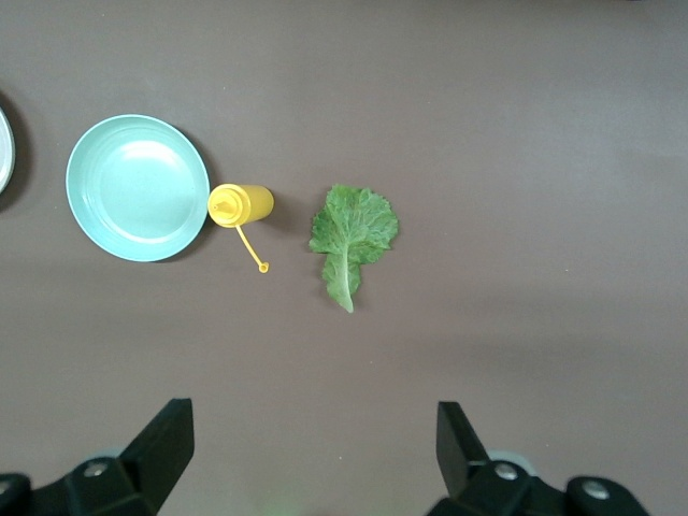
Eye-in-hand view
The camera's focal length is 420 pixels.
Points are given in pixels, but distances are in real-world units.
The vector from the point at (20, 374) to the point at (627, 209) has a length of 942 millimeters.
The vector from the point at (622, 162) to the point at (388, 326) has a length of 398 millimeters.
The vector from the point at (411, 57) to the point at (311, 338) has a length of 417 millimeters.
